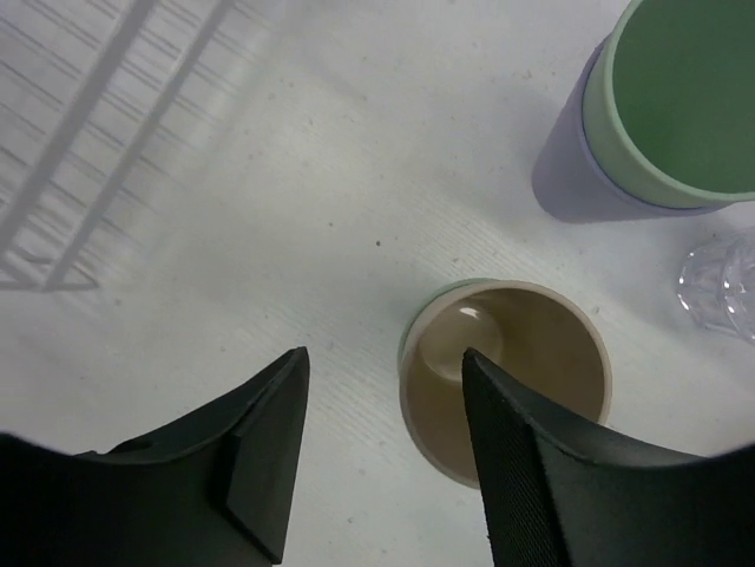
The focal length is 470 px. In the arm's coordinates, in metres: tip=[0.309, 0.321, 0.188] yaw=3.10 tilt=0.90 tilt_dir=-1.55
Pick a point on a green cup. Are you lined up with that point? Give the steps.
Green cup: pixel (669, 93)
Where the gripper would land if lowered vertically: (402, 321)
Error right in the picture: about 0.129 m
Error up in the picture: about 0.112 m
Picture right, in the arm's axes = (cos(yaw), sin(yaw)) = (cos(3.10), sin(3.10)) = (-0.999, 0.042)
Picture up, in the arm's axes = (-sin(yaw), cos(yaw)) = (-0.042, -0.999)
Move = error right * picture right + error up * picture up = 0.129 * (-0.999, 0.042) + 0.112 * (-0.042, -0.999) = (-0.134, -0.106) m
Goal = tip + move = (0.309, 0.321) + (-0.134, -0.106) = (0.175, 0.215) m
Length of the move = sqrt((-0.134)^2 + (-0.106)^2) = 0.171 m
Lined up (within 0.02 m)? 0.171 >= 0.02, so no
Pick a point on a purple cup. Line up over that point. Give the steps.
Purple cup: pixel (575, 191)
Where the gripper would land if lowered vertically: (402, 321)
Error right in the picture: about 0.091 m
Error up in the picture: about 0.070 m
Picture right, in the arm's axes = (cos(yaw), sin(yaw)) = (cos(3.10), sin(3.10)) = (-0.999, 0.042)
Picture up, in the arm's axes = (-sin(yaw), cos(yaw)) = (-0.042, -0.999)
Move = error right * picture right + error up * picture up = 0.091 * (-0.999, 0.042) + 0.070 * (-0.042, -0.999) = (-0.094, -0.066) m
Goal = tip + move = (0.309, 0.321) + (-0.094, -0.066) = (0.215, 0.255) m
Length of the move = sqrt((-0.094)^2 + (-0.066)^2) = 0.115 m
Lined up to begin with (within 0.02 m)? 0.115 >= 0.02, so no
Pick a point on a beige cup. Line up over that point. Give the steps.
Beige cup: pixel (480, 313)
Where the gripper would land if lowered vertically: (402, 321)
Error right in the picture: about 0.052 m
Error up in the picture: about 0.006 m
Picture right, in the arm's axes = (cos(yaw), sin(yaw)) = (cos(3.10), sin(3.10)) = (-0.999, 0.042)
Picture up, in the arm's axes = (-sin(yaw), cos(yaw)) = (-0.042, -0.999)
Move = error right * picture right + error up * picture up = 0.052 * (-0.999, 0.042) + 0.006 * (-0.042, -0.999) = (-0.052, -0.004) m
Goal = tip + move = (0.309, 0.321) + (-0.052, -0.004) = (0.257, 0.317) m
Length of the move = sqrt((-0.052)^2 + (-0.004)^2) = 0.052 m
Lined up to begin with (within 0.02 m)? 0.052 >= 0.02, so no
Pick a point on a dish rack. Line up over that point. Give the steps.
Dish rack: pixel (119, 89)
Where the gripper would land if lowered vertically: (402, 321)
Error right in the picture: about -0.205 m
Error up in the picture: about 0.166 m
Picture right, in the arm's axes = (cos(yaw), sin(yaw)) = (cos(3.10), sin(3.10)) = (-0.999, 0.042)
Picture up, in the arm's axes = (-sin(yaw), cos(yaw)) = (-0.042, -0.999)
Move = error right * picture right + error up * picture up = -0.205 * (-0.999, 0.042) + 0.166 * (-0.042, -0.999) = (0.198, -0.174) m
Goal = tip + move = (0.309, 0.321) + (0.198, -0.174) = (0.507, 0.147) m
Length of the move = sqrt(0.198^2 + (-0.174)^2) = 0.264 m
Lined up to begin with (within 0.02 m)? 0.264 >= 0.02, so no
